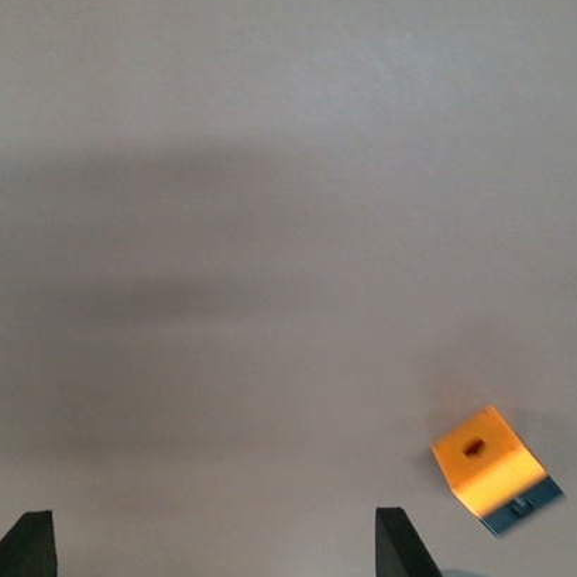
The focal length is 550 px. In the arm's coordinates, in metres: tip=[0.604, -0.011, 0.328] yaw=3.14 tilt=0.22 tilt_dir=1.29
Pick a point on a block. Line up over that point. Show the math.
Block: at (491, 471)
Where the gripper would land: (258, 264)
Gap right in the image: about 0.199 m
Gap up in the image: about -0.163 m
Image right, in the arm's axes = (cos(yaw), sin(yaw)) = (cos(3.14), sin(3.14)) = (-1.000, 0.002)
Image up, in the arm's axes = (-sin(yaw), cos(yaw)) = (-0.002, -1.000)
Move = gap right * image right + gap up * image up = 0.199 * (-1.000, 0.002) + (-0.163) * (-0.002, -1.000) = (-0.199, 0.163) m
Goal = tip + move = (0.604, -0.011) + (-0.199, 0.163) = (0.405, 0.152) m
Length of the move = sqrt((-0.199)^2 + 0.163^2) = 0.257 m
Already lined up (within 0.02 m)? 0.257 >= 0.02, so no
